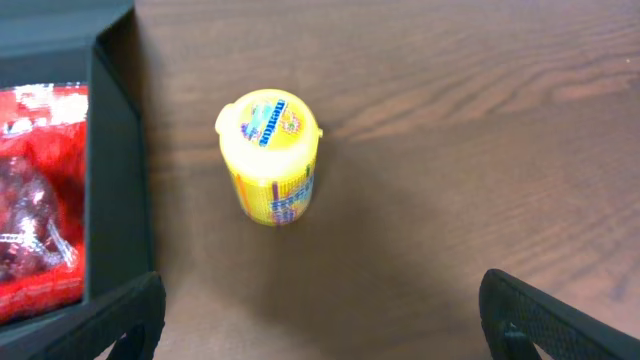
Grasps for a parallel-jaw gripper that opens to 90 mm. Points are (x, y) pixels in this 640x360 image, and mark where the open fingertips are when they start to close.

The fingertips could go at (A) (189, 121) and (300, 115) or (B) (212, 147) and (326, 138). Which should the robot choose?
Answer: B

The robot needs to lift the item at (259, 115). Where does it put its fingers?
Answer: [[206, 162], [333, 149]]

